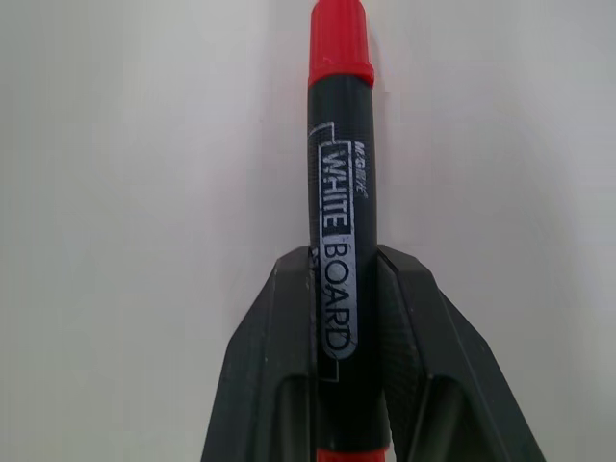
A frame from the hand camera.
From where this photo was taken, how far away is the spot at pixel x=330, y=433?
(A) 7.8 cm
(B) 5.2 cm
A
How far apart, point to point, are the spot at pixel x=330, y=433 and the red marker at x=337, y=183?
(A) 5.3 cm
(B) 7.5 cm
A
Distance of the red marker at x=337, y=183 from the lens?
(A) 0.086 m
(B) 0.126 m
A
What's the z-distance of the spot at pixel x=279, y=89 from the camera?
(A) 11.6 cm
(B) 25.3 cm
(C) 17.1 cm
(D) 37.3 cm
A
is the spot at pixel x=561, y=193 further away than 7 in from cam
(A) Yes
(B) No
B
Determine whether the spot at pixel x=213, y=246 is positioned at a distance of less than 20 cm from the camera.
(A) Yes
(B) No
A
